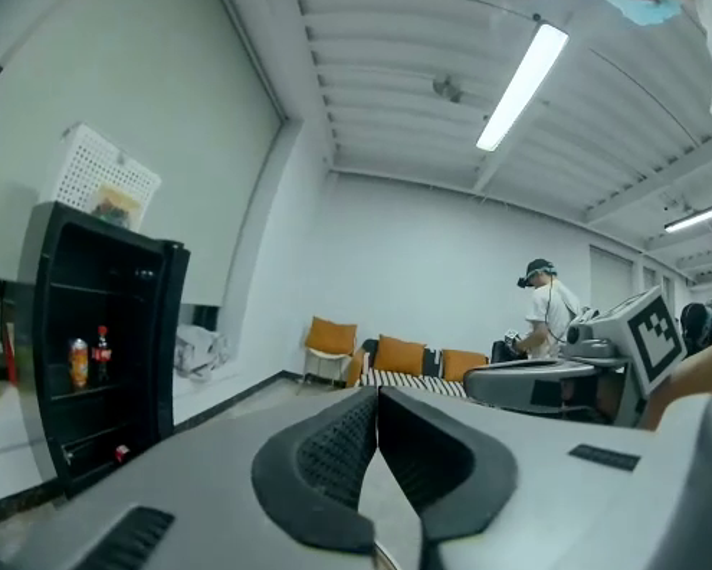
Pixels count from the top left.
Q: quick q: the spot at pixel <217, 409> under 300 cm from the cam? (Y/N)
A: Y
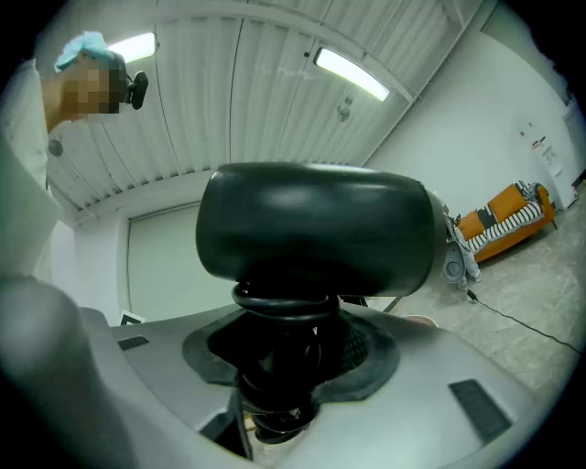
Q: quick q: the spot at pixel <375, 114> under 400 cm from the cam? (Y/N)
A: Y
